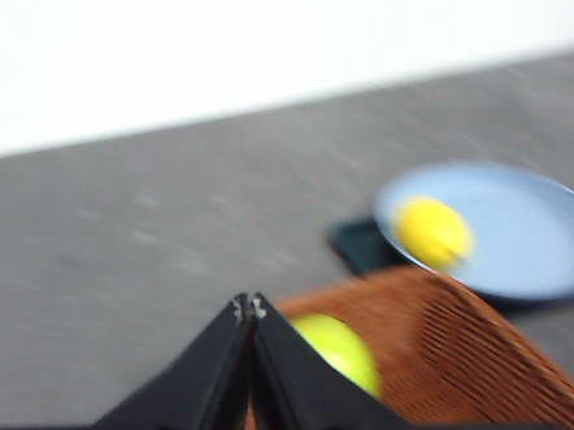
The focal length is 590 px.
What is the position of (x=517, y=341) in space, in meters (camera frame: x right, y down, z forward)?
(0.149, 0.081, 0.398)

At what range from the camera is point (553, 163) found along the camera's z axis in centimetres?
73.1

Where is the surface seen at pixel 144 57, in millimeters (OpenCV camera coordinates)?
(-191, -212, 776)

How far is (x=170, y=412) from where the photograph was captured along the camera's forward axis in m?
0.082

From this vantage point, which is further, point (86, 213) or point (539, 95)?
point (539, 95)

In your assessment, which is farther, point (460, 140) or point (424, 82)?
point (424, 82)

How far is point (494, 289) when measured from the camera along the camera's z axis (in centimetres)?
53.0

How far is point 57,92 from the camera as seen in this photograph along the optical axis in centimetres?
75.3

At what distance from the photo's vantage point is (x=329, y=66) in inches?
35.50

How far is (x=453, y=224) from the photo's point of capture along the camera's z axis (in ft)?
1.742

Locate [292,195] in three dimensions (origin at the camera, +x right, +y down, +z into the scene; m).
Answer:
(0.007, -0.022, 0.676)

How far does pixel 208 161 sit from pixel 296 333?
65.0cm

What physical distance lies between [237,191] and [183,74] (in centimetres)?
22.9

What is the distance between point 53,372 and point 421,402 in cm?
27.6

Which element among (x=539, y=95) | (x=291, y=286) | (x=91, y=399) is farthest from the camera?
(x=539, y=95)

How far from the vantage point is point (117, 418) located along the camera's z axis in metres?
0.081

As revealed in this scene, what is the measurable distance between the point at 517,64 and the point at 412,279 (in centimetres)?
69.8

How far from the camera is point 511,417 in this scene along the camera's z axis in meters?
0.394

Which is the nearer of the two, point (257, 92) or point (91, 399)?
point (91, 399)

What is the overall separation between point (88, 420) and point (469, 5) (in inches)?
32.74

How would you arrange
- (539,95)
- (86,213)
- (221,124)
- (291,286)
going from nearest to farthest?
(291,286) < (86,213) < (221,124) < (539,95)

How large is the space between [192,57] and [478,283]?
0.488 m

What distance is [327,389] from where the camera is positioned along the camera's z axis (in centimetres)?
9.0
